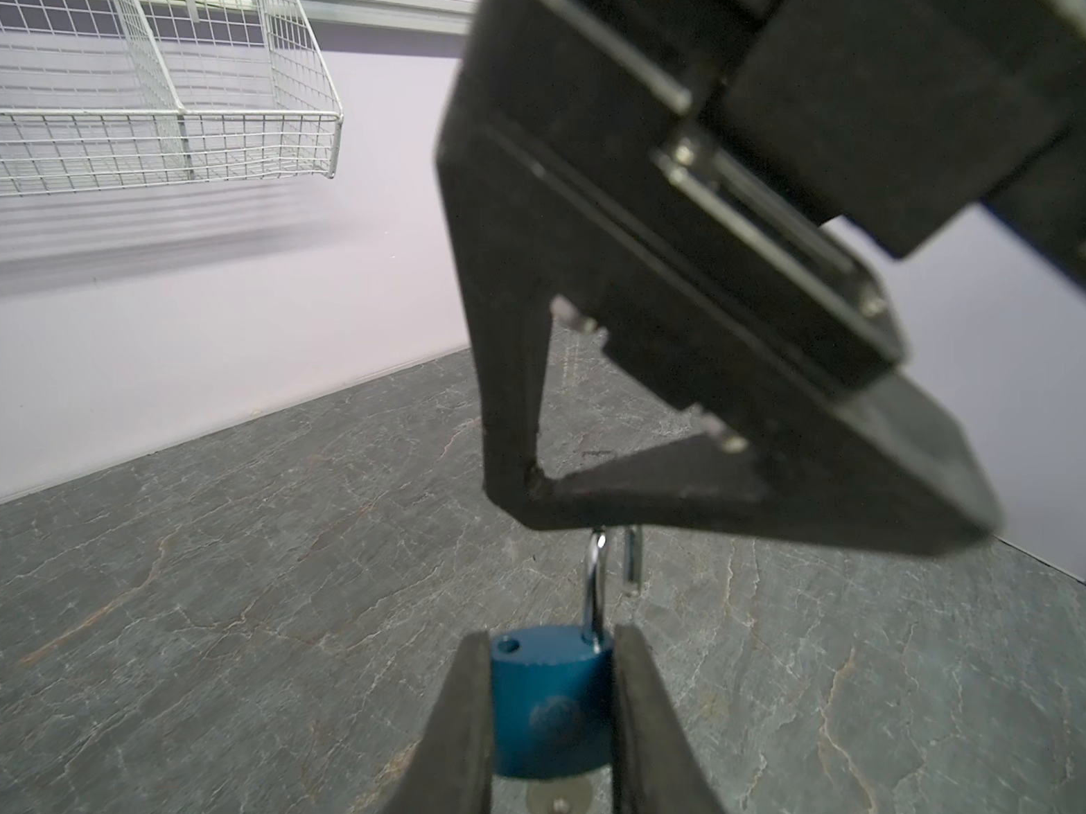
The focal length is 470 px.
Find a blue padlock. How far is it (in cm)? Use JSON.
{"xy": [548, 714], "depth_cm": 8.0}
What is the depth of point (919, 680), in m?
0.340
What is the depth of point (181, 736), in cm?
28.9
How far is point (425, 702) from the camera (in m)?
0.312
